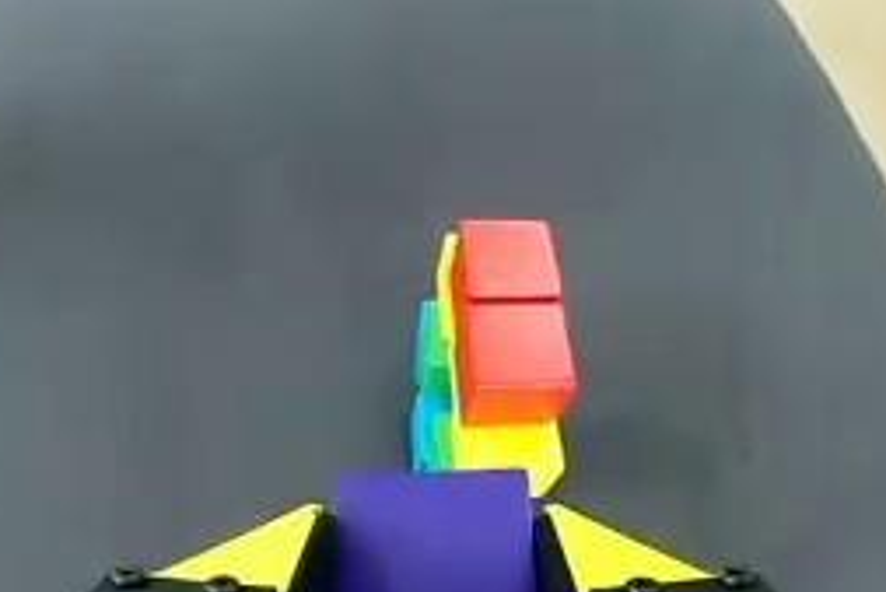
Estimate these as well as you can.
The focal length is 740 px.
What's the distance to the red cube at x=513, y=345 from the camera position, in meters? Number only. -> 0.217
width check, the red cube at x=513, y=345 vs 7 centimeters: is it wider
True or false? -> False.
